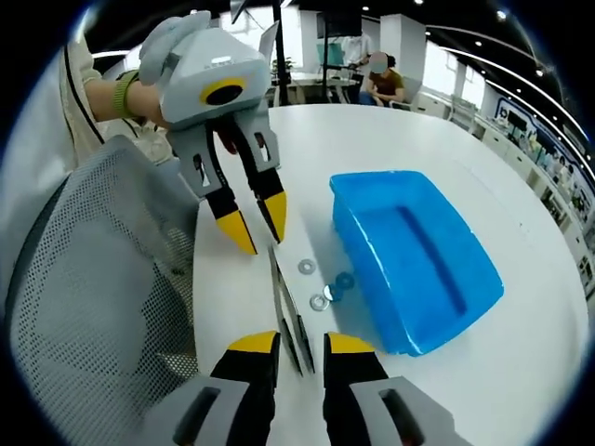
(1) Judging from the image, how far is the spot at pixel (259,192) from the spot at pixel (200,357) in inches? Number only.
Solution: 5.9
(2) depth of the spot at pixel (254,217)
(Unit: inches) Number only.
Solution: 8.7
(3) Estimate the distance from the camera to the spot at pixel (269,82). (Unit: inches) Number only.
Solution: 3.8
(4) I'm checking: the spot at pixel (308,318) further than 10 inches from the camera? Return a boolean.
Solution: false
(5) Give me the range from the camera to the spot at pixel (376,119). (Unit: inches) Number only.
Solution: 19.2
